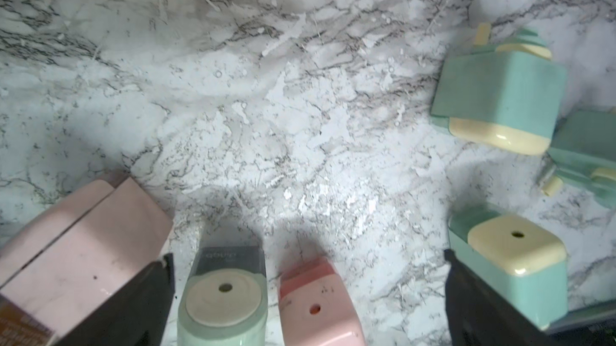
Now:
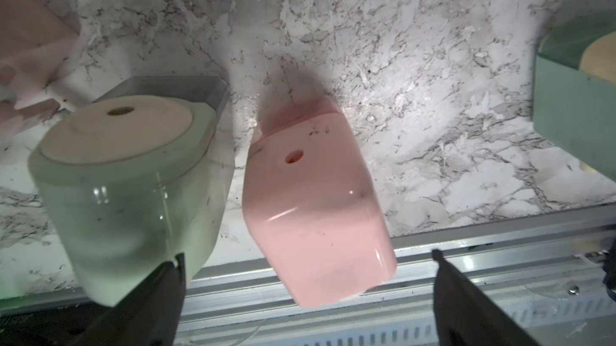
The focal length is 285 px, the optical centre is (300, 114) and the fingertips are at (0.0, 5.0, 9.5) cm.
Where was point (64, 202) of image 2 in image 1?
out of view
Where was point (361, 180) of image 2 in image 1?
[355, 326]
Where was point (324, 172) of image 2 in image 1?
[334, 322]
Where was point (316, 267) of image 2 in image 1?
out of view
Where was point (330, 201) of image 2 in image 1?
[339, 341]
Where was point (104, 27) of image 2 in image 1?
[189, 215]
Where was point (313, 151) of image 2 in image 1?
[326, 306]
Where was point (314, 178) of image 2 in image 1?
[329, 327]
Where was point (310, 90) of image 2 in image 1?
[314, 251]
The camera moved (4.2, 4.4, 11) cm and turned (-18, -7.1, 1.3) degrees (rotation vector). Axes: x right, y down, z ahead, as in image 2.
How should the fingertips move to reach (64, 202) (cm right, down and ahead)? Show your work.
Match in image 1: out of view, so can't triangulate
Depth ~ 8.3 cm
Right of the camera ~ -6.9 cm
Down from the camera ~ 2.4 cm
Offset = (right, down, depth) - fingertips = (-6.9, 2.4, 8.3) - (0.0, 5.0, 9.5) = (-6.9, -2.6, -1.2) cm
Between the fingers? no
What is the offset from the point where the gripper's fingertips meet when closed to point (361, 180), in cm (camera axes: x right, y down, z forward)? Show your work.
Match in image 1: (355, 326)
Lens distortion: small, but non-square pixels can throw off triangulation
Depth ~ 10.4 cm
Right of the camera = (x - centre x) * depth / focal length = (361 - 300) * 10.4 / 285 = 2.2 cm
Down from the camera = (y - centre y) * depth / focal length = (180 - 114) * 10.4 / 285 = 2.4 cm
Offset = (right, down, depth) - fingertips = (2.2, 2.4, 10.4) - (0.0, 5.0, 9.5) = (2.2, -2.6, 0.9) cm
Between the fingers? no
